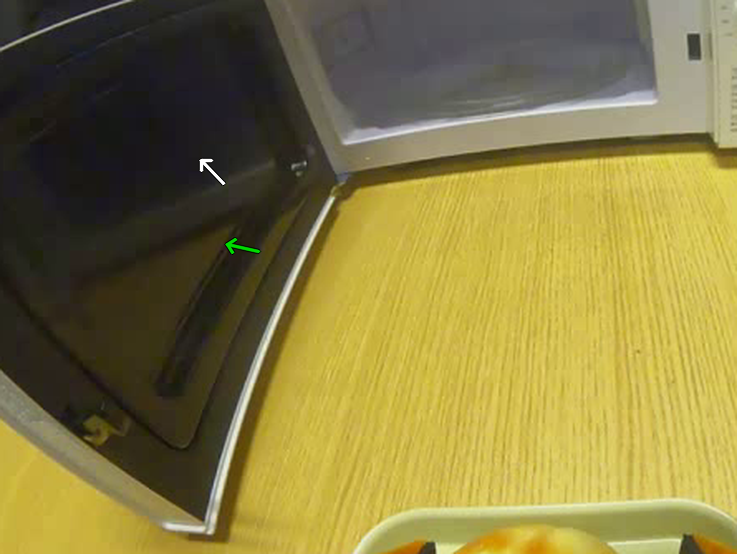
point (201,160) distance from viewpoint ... 12.2 inches.
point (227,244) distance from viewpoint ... 12.4 inches.
